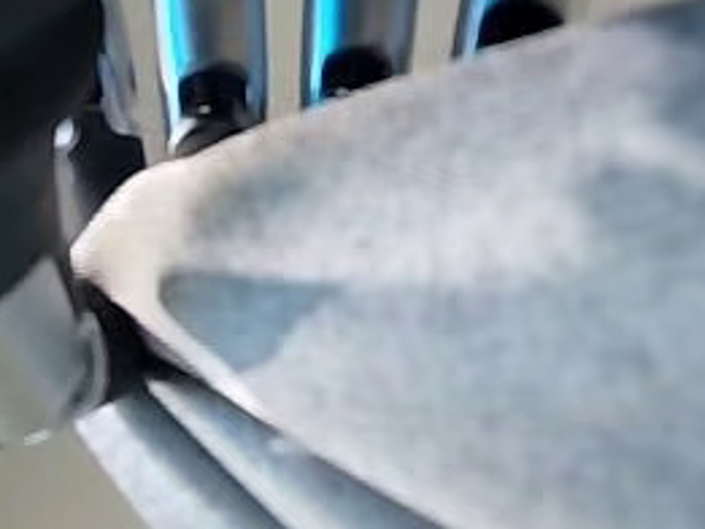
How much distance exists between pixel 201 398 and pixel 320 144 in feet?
0.10

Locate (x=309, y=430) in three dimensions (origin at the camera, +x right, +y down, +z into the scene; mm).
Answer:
(-4, 17, 86)

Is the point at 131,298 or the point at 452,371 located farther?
the point at 131,298

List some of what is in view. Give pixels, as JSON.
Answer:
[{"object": "cloth", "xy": [690, 368]}]

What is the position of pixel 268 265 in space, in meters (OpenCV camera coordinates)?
(-0.009, 0.000, 0.091)

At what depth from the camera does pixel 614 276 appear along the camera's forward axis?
0.235 ft

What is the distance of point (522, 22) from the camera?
0.441 feet

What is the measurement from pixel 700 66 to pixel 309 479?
0.05 meters

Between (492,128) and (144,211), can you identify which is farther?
(144,211)

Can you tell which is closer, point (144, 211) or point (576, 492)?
point (576, 492)

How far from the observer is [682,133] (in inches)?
2.75

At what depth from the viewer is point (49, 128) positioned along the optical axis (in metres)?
0.07

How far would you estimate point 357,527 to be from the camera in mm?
83

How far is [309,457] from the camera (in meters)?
0.09

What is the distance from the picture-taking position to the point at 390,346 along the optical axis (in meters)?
0.08

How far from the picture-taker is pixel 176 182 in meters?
0.10

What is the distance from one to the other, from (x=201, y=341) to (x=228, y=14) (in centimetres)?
6.4

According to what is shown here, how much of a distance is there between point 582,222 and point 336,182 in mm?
26
